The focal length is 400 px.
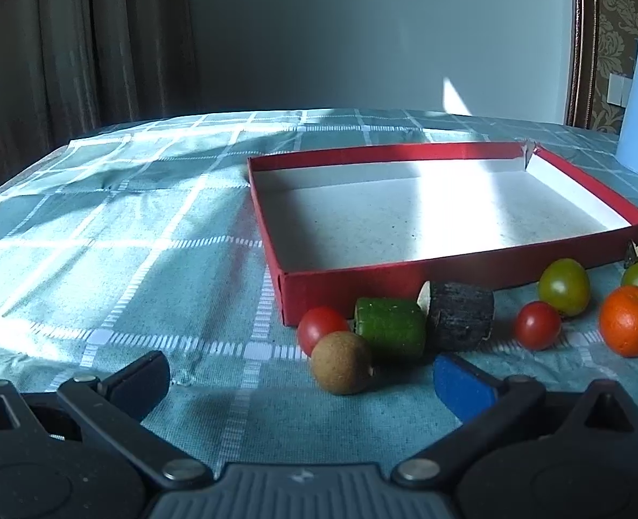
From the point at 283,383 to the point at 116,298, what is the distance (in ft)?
0.415

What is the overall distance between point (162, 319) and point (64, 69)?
0.855 m

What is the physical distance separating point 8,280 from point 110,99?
88.7 cm

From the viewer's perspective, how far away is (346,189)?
0.361 m

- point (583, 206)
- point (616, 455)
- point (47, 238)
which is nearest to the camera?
point (616, 455)

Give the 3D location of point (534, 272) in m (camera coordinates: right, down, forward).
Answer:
(0.140, 0.008, 0.234)

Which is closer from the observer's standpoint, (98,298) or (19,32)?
(98,298)

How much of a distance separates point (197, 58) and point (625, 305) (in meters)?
1.428

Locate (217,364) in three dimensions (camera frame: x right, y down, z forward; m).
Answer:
(-0.049, 0.051, 0.187)

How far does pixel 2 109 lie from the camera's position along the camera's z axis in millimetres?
667

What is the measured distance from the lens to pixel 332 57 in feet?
3.782

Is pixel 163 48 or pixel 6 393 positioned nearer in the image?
pixel 6 393

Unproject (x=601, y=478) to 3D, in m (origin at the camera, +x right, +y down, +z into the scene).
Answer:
(0.049, 0.037, 0.048)

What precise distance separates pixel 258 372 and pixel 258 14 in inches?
50.41

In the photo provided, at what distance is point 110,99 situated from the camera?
3.041 feet

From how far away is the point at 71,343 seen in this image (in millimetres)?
191

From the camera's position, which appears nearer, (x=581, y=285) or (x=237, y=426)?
(x=237, y=426)

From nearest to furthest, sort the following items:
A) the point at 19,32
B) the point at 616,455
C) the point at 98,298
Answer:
the point at 616,455 → the point at 98,298 → the point at 19,32

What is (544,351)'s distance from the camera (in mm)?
189

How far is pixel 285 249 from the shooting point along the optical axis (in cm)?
27.6

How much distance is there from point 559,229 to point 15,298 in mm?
437

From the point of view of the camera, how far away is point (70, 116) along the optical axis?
77.8 cm

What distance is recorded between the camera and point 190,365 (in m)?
0.185
